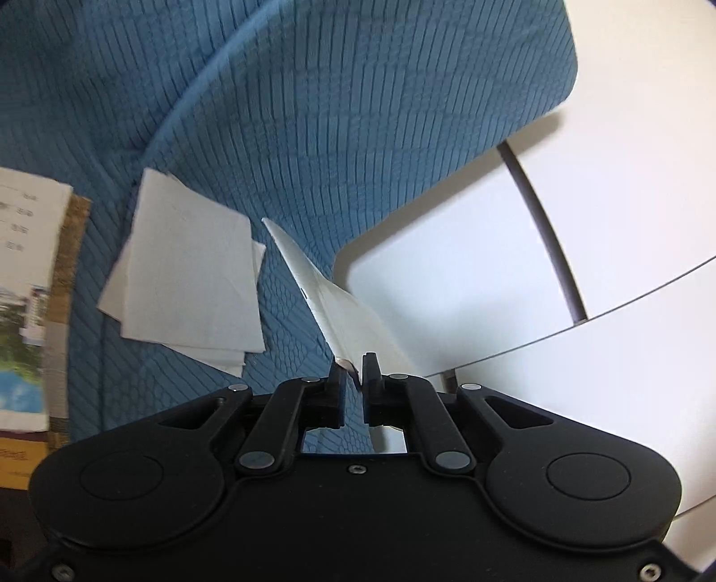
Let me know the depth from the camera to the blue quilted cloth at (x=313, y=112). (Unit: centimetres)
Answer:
About 36 cm
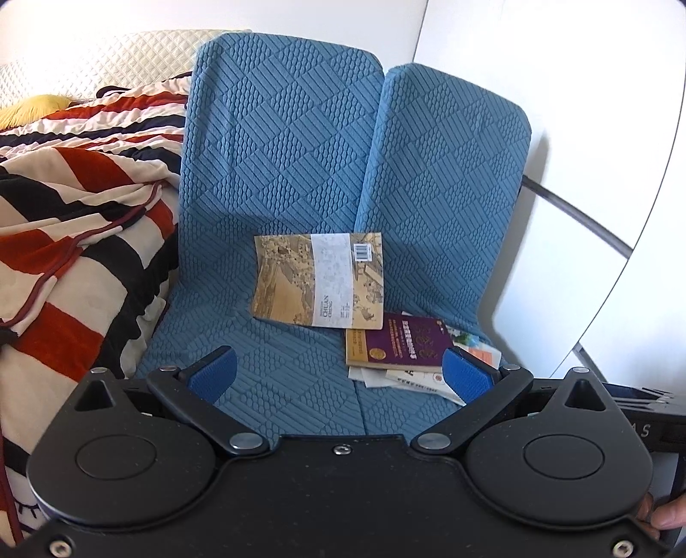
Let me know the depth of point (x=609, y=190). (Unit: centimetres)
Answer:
About 46 cm
